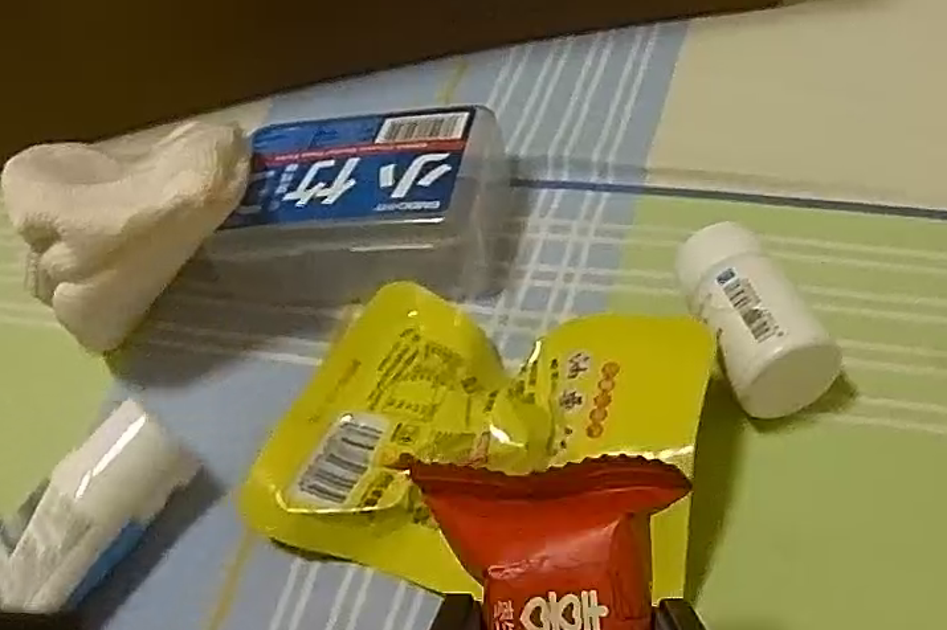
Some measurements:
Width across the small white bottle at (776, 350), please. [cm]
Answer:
2.3 centimetres
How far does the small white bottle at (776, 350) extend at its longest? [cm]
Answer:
5.2 centimetres
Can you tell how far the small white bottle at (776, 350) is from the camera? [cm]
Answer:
22.3 centimetres
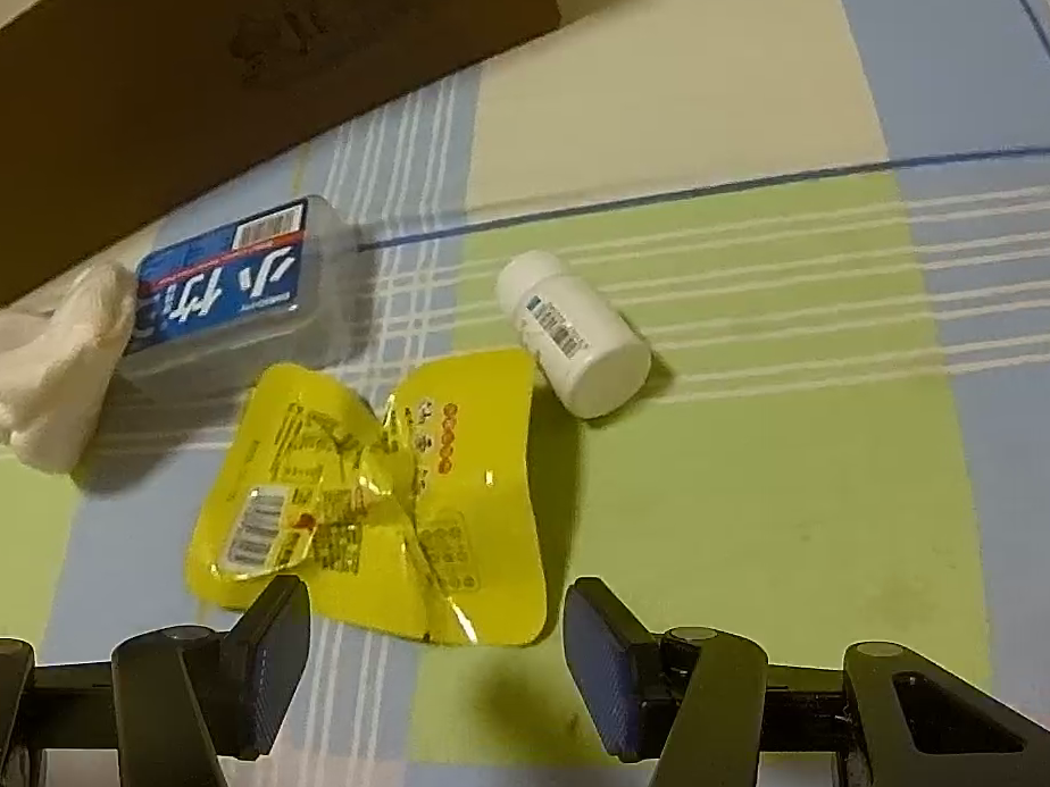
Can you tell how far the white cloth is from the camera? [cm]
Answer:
25.3 centimetres
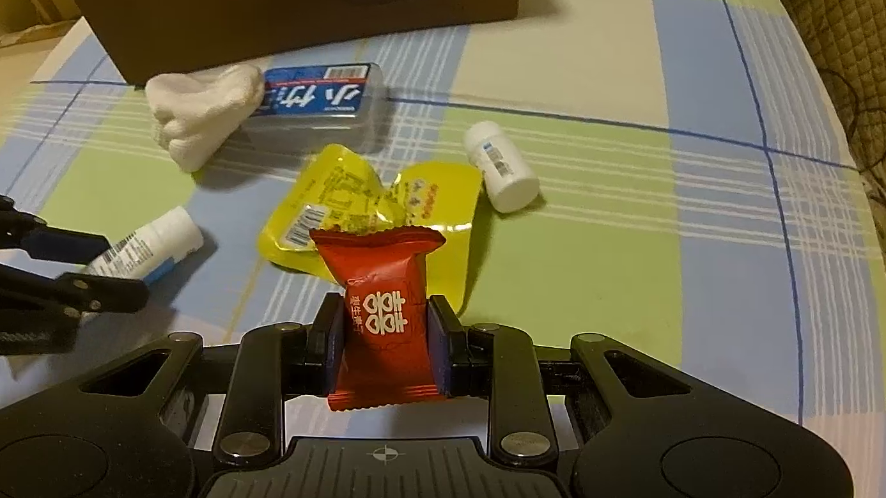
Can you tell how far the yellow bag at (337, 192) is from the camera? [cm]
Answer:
26.1 centimetres
